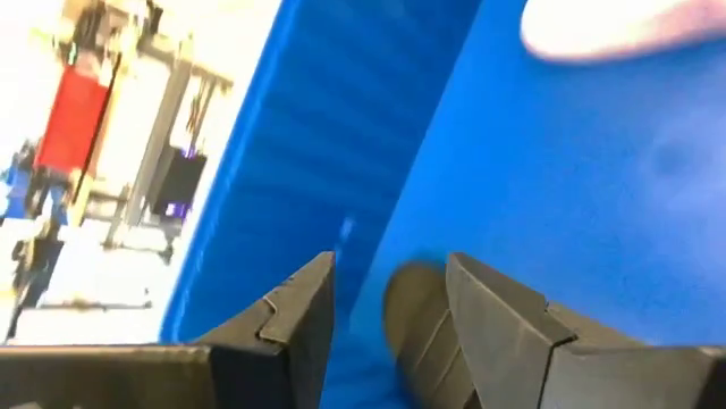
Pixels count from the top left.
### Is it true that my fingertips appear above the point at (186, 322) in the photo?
Yes.

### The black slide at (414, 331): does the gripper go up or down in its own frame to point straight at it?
Down.

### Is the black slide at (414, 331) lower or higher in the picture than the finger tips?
Lower.

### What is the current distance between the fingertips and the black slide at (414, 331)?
240 mm.

